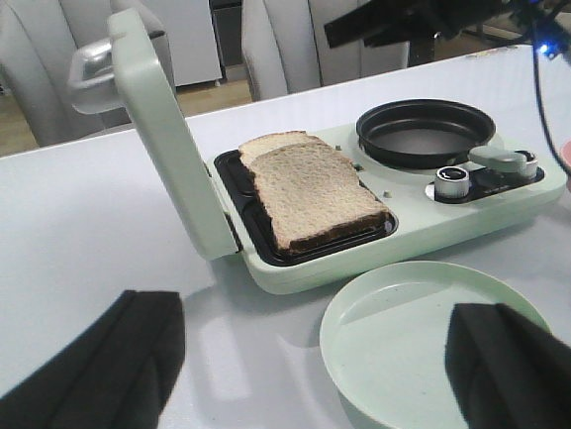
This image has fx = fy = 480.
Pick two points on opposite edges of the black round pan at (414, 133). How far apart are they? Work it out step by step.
Physical size ≈ 15.8 cm
Opposite edges: (357, 134), (493, 134)
Size in the image = 493 - 357 = 136 px
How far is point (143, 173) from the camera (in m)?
0.706
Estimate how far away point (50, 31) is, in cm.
145.2
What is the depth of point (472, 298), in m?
0.443
